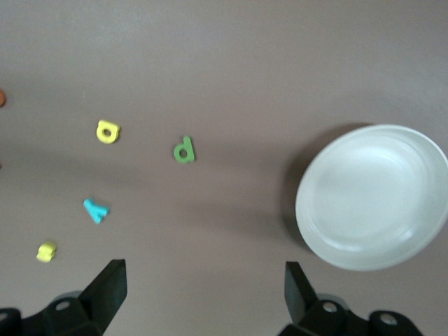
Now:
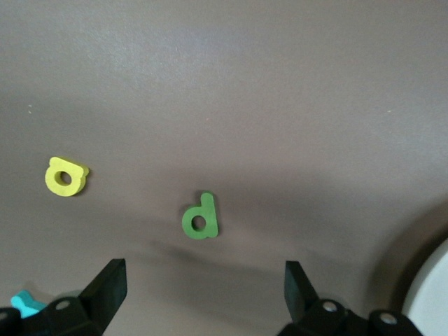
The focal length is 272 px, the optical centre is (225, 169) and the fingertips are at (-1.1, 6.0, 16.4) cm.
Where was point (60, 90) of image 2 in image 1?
[100, 82]
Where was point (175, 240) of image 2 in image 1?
[171, 164]
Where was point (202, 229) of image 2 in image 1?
[185, 157]
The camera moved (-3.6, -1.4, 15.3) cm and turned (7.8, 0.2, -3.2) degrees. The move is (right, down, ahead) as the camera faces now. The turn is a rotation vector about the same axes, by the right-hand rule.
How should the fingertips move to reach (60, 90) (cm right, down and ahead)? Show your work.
Match in image 1: (100, 82)
Lens distortion: small
Corrected for the turn = (100, 82) rotated by (-7.8, -0.2, 3.2) degrees = (107, 115)
Shift in x = 107 - 60 = 47 px
Pixels from centre = 107 - 225 = -118 px
Depth = (focal length * move right - pixels from centre * move ahead) / shift = (272 * (-3.6) - (-118) * 15.3) / 47 = (-979.2 - (-1805.4)) / 47 = 826.2 / 47 = 17.6 cm
Right of the camera ~ -10.8 cm
Down from the camera ~ -5.2 cm
Offset = (right, down, depth) - fingertips = (-10.8, -5.2, 17.6) - (-1.1, 6.0, 16.4) = (-9.7, -11.2, 1.2) cm
Between the fingers? no
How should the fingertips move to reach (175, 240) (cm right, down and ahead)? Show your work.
Match in image 1: (171, 164)
Lens distortion: small
Corrected for the turn = (171, 164) rotated by (-7.8, -0.2, 3.2) degrees = (169, 198)
Shift in y = 198 - 240 = -42 px
Pixels from centre = 198 - 169 = 29 px
Depth = (focal length * move down - pixels from centre * move ahead) / shift = (272 * (-1.4) - 29 * 15.3) / (-42) = (-380.8 - 443.7) / (-42) = -824.5 / (-42) = 19.6 cm
Right of the camera = (x - centre x) * depth / focal length = (175 - 225) * 19.6 / 272 = -3.6 cm
Down from the camera = (y - centre y) * depth / focal length = (240 - 169) * 19.6 / 272 = 5.1 cm
Offset = (right, down, depth) - fingertips = (-3.6, 5.1, 19.6) - (-1.1, 6.0, 16.4) = (-2.5, -0.9, 3.2) cm
Between the fingers? no
